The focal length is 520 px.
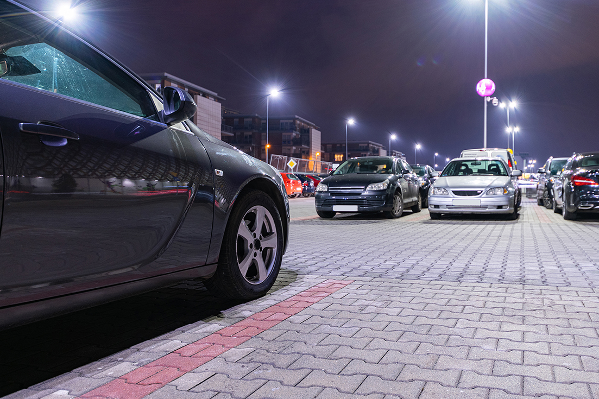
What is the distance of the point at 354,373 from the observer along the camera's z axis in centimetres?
256

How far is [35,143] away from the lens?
7.30ft

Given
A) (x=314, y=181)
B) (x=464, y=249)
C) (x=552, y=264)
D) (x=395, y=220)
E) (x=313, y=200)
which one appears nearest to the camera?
(x=552, y=264)

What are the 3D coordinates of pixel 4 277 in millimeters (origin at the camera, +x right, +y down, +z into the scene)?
(-1194, 317, 2088)

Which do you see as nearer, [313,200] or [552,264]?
[552,264]

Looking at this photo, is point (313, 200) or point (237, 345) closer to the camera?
point (237, 345)

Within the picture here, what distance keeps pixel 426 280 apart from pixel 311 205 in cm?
1777

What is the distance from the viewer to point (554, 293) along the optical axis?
4.37 metres

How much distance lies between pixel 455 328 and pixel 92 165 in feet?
7.92

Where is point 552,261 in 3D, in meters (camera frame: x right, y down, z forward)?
(3.00, 0.74, 6.15)

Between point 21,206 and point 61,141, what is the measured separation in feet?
1.29

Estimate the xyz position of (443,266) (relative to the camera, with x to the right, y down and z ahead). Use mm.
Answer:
(1625, 757, 5813)

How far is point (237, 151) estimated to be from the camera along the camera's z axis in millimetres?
4122

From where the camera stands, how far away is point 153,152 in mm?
2999

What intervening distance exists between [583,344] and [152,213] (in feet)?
8.51

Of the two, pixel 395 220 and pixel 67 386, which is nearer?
pixel 67 386

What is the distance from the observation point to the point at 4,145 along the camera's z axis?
2.06m

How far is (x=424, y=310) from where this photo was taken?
3.81 metres

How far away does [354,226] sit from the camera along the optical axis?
36.9 feet

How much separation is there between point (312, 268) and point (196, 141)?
2.60 m

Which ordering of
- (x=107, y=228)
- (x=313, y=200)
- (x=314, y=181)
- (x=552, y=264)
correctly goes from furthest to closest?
1. (x=314, y=181)
2. (x=313, y=200)
3. (x=552, y=264)
4. (x=107, y=228)

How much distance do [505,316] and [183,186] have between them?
2.41m

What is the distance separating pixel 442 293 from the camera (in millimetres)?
4402
